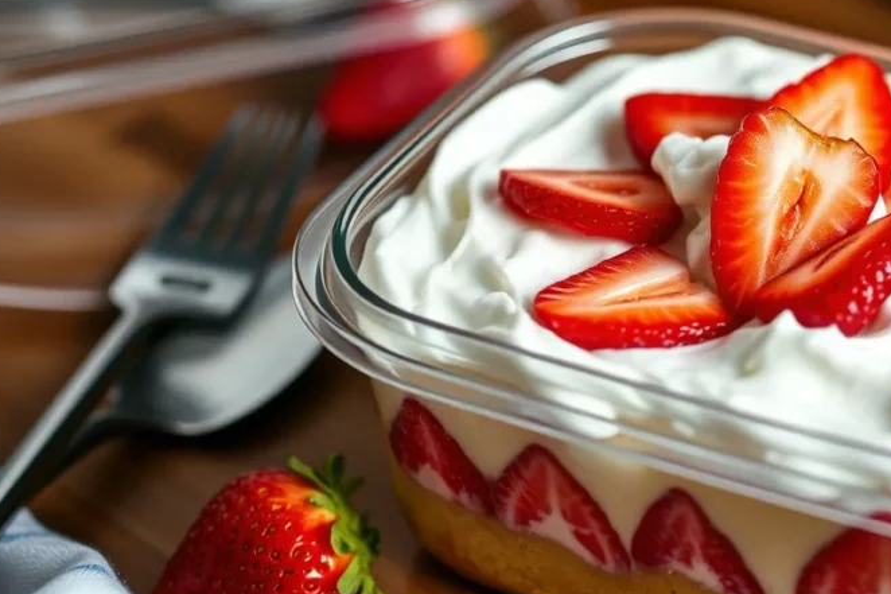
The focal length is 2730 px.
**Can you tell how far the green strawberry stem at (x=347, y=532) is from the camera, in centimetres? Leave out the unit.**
47.5

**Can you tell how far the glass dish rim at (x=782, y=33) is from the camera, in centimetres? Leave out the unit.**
53.8

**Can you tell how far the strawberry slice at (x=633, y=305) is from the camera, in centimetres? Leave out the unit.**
45.8

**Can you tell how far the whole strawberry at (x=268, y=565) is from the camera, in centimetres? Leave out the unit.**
46.7

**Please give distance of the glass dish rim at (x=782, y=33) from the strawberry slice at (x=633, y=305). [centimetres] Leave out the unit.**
10.0

